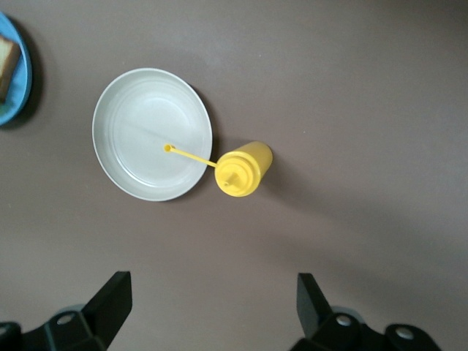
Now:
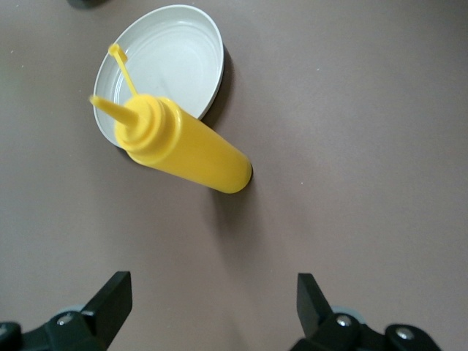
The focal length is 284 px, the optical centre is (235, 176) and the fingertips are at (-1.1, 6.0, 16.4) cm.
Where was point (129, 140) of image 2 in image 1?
[239, 189]
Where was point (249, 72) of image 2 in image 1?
[214, 87]
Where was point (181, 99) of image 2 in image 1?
[178, 136]
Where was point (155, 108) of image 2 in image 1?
[244, 165]
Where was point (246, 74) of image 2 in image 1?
[214, 92]
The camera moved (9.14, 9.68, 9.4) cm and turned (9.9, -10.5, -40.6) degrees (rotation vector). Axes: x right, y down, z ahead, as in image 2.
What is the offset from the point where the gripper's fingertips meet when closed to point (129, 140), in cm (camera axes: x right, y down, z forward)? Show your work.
In image 1: (239, 189)
Lens distortion: small
Without the rotation = (239, 189) rotated by (-9.9, 10.5, 40.6) degrees = (261, 253)
Disparity in x = 261 - 129 = 132 px
Pixels from centre = 261 - 235 = 26 px
Depth = (focal length * move right - pixels from centre * move ahead) / disparity = (284 * 9.14 - 26 * 9.4) / 132 = (2595.76 - 244.4) / 132 = 2351.36 / 132 = 17.8 cm
Right of the camera = (x - centre x) * depth / focal length = (129 - 235) * 17.8 / 284 = -6.6 cm
Down from the camera = (y - centre y) * depth / focal length = (140 - 176) * 17.8 / 284 = -2.3 cm
From the fingertips = (right, down, depth) - fingertips = (-6.6, -2.3, 17.8) - (-1.1, 6.0, 16.4) = (-5.5, -8.3, 1.4) cm
Between the fingers? no
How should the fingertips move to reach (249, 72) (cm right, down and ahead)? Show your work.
In image 1: (214, 87)
Lens distortion: small
Without the rotation = (214, 87) rotated by (-9.9, 10.5, 40.6) degrees = (308, 159)
Disparity in y = 159 - 72 = 87 px
Pixels from centre = 159 - 176 = -17 px
Depth = (focal length * move down - pixels from centre * move ahead) / disparity = (284 * 9.68 - (-17) * 9.4) / 87 = (2749.12 - (-159.8)) / 87 = 2908.92 / 87 = 33.4 cm
Right of the camera ~ 1.6 cm
Down from the camera ~ -12.4 cm
From the fingertips = (right, down, depth) - fingertips = (1.6, -12.4, 33.4) - (-1.1, 6.0, 16.4) = (2.7, -18.4, 17.0) cm
Between the fingers? no
